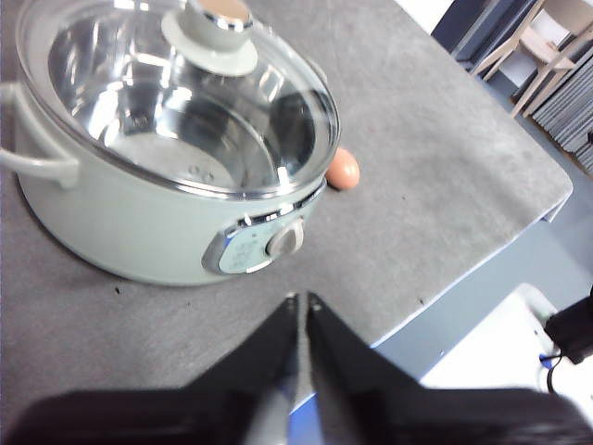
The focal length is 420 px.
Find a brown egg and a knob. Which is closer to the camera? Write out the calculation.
Brown egg: at (343, 175), depth: about 52.5 cm
Knob: at (287, 241), depth: about 33.4 cm
Comparison: 33.4 < 52.5
Answer: knob
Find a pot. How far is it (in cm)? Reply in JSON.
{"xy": [178, 133], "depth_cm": 44.7}
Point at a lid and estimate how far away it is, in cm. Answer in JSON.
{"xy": [151, 93], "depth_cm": 40.4}
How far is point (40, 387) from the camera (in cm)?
28.2
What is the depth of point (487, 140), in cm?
82.2
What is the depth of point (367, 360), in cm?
8.9
